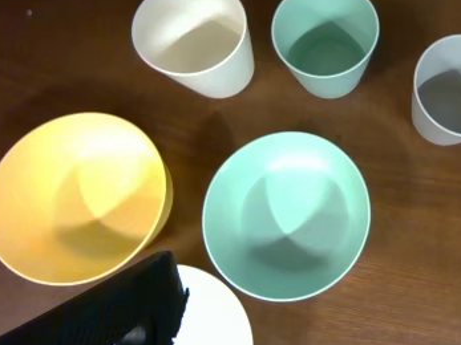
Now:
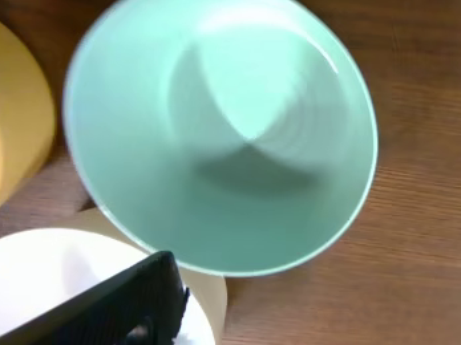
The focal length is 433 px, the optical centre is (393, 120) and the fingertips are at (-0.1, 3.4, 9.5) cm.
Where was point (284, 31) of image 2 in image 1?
[317, 170]
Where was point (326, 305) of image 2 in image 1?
out of view
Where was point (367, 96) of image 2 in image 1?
[368, 203]
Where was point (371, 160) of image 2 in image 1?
[359, 247]
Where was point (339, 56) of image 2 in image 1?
[351, 178]
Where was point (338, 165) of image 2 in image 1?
[338, 251]
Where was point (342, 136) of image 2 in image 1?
[343, 233]
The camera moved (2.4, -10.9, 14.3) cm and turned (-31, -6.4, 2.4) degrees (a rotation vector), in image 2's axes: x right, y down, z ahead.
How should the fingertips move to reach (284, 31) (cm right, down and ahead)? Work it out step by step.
Same point in image 1: (317, 170)
Lens distortion: small
With the camera's turn undone = (317, 170) rotated by (31, 6.4, -2.4) degrees = (360, -73)
Shift in y = -73 - 31 = -104 px
Pixels from centre = -73 - 120 = -193 px
Depth = (focal length * move down - pixels from centre * move ahead) / shift = (433 * (-10.9) - (-193) * 14.3) / (-104) = (-4719.7 - (-2759.9)) / (-104) = -1959.8 / (-104) = 18.8 cm
Right of the camera = (x - centre x) * depth / focal length = (284 - 393) * 18.8 / 433 = -4.7 cm
Down from the camera = (y - centre y) * depth / focal length = (31 - 120) * 18.8 / 433 = -3.9 cm
Offset = (right, down, depth) - fingertips = (-4.7, -3.9, 18.8) - (-0.1, 3.4, 9.5) = (-4.6, -7.3, 9.3) cm
Between the fingers? no
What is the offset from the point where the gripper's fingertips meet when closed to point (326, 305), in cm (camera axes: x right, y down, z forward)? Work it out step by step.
Same point in image 1: out of view, so can't triangulate
Depth ~ 24.0 cm
Right of the camera = (x - centre x) * depth / focal length = (326 - 393) * 24.0 / 433 = -3.7 cm
Down from the camera = (y - centre y) * depth / focal length = (305 - 120) * 24.0 / 433 = 10.3 cm
Offset = (right, down, depth) - fingertips = (-3.7, 10.3, 24.0) - (-0.1, 3.4, 9.5) = (-3.6, 6.9, 14.5) cm
Between the fingers? no
